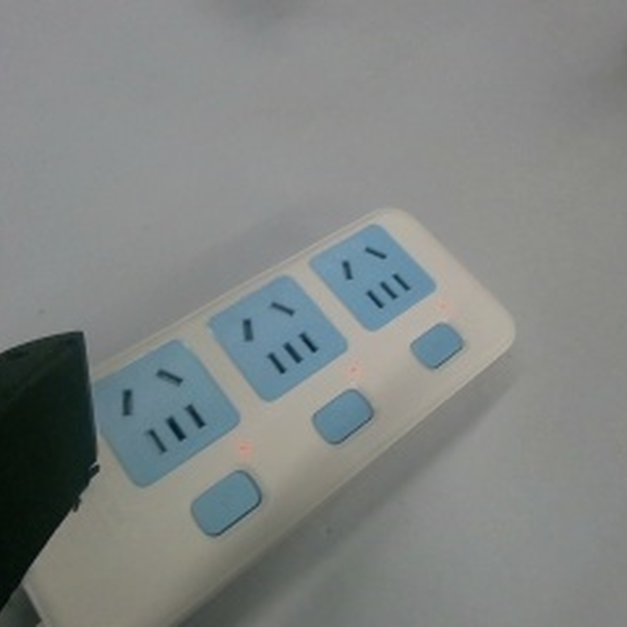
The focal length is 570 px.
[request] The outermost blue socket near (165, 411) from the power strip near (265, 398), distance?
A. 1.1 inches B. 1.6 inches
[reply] A. 1.1 inches
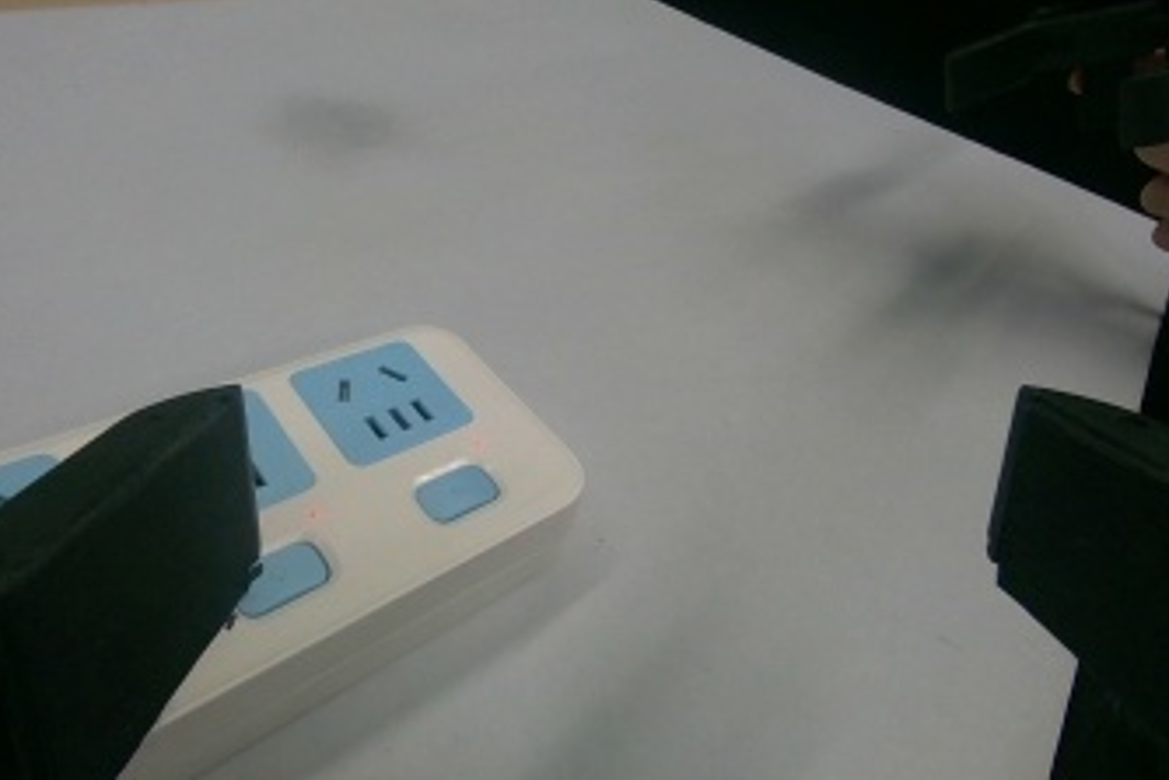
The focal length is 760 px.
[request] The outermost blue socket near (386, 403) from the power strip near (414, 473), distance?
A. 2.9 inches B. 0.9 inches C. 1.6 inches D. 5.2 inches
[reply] B. 0.9 inches
